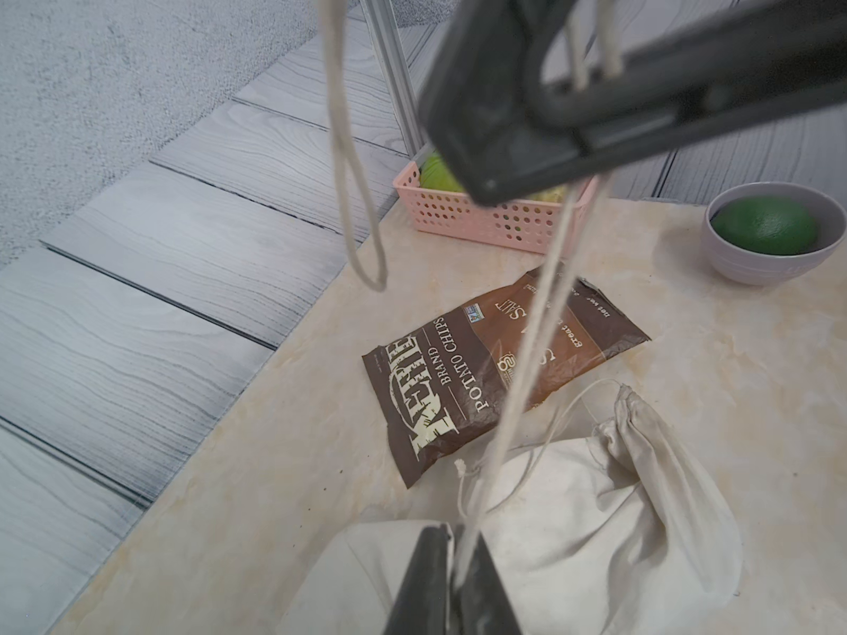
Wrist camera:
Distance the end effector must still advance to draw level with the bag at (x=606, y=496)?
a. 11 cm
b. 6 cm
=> a.
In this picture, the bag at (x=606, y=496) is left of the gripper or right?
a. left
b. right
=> b.
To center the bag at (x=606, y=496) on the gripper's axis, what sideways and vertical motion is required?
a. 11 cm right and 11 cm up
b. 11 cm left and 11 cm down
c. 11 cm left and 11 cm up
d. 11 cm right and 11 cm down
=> d.
